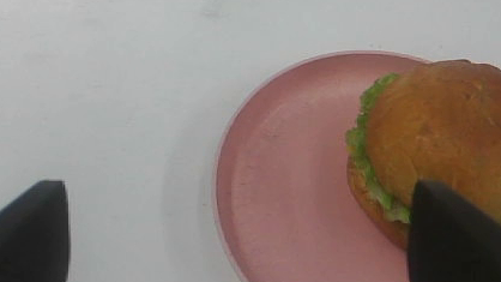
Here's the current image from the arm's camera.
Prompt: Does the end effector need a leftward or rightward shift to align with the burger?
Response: Pretty sure it's right.

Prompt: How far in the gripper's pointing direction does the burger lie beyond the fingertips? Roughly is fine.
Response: Something like 16 centimeters.

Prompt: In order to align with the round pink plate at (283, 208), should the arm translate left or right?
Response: Right, that's it.

